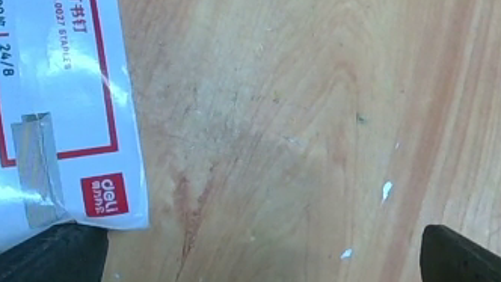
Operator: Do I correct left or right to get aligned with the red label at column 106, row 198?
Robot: Left
